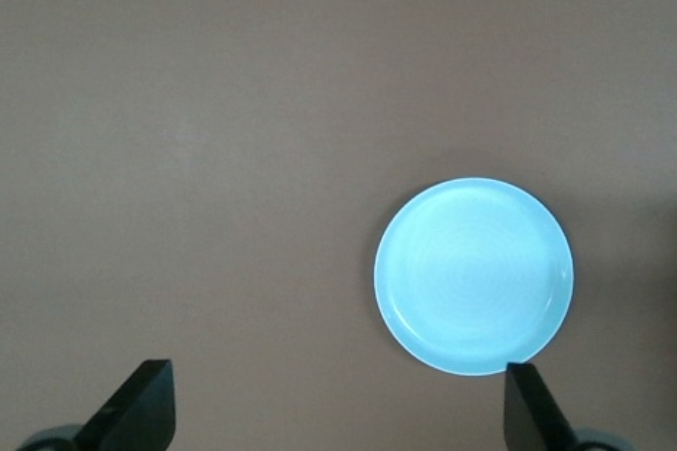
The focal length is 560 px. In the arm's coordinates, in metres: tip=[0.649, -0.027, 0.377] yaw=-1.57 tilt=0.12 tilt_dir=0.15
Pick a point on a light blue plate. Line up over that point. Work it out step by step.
Light blue plate: at (473, 274)
Where the gripper would land: (372, 257)
Offset right in the picture ≈ 0.097 m
Offset up in the picture ≈ -0.018 m
Picture right, in the arm's axes = (cos(yaw), sin(yaw)) = (cos(-1.57), sin(-1.57)) = (0.001, -1.000)
Picture up, in the arm's axes = (-sin(yaw), cos(yaw)) = (1.000, 0.001)
Move = offset right * picture right + offset up * picture up = 0.097 * (0.001, -1.000) + (-0.018) * (1.000, 0.001) = (-0.018, -0.097) m
Target = tip + move = (0.649, -0.027) + (-0.018, -0.097) = (0.631, -0.124) m
Length of the move = sqrt((-0.018)^2 + (-0.097)^2) = 0.099 m
Lined up before the move (within 0.02 m)? 0.099 >= 0.02, so no
